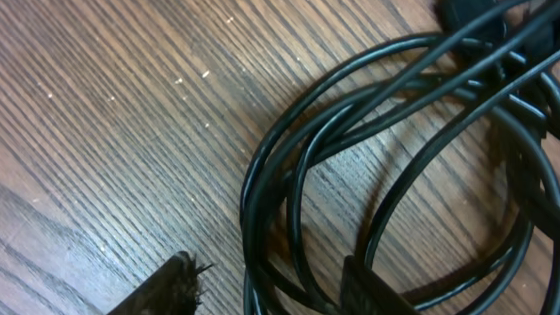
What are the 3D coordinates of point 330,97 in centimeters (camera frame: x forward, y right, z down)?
(12.5, 1.9, -2.3)

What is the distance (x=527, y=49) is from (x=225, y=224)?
12.4 cm

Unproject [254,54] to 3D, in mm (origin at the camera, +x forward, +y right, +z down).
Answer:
(124, -10, -40)

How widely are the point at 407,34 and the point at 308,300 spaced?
0.355ft

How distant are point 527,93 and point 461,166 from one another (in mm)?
33

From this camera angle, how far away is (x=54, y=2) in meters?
0.123

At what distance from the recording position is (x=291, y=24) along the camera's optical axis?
124 mm

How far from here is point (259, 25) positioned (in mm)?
123

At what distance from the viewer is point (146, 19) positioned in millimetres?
123

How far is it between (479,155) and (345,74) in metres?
0.061

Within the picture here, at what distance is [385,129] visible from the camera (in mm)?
125

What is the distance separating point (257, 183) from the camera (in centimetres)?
11.7

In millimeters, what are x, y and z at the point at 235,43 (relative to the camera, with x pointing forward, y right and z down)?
(124, -17, -44)

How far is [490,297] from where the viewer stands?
12.5 centimetres

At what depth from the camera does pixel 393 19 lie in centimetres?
12.3

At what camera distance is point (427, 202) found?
12.7cm

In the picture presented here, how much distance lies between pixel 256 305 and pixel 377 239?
5.3 centimetres

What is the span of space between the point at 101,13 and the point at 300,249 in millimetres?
118
